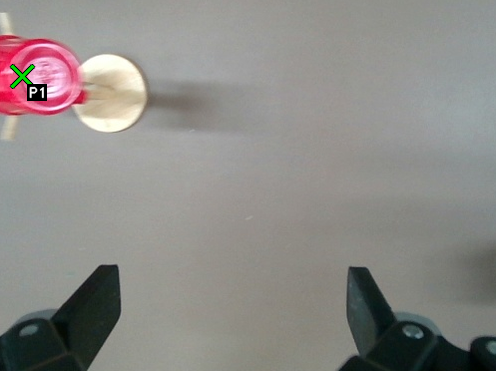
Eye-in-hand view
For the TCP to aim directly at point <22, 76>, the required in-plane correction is 0.184 meters to the left and 0.104 meters up.
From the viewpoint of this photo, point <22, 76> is 0.316 meters away.
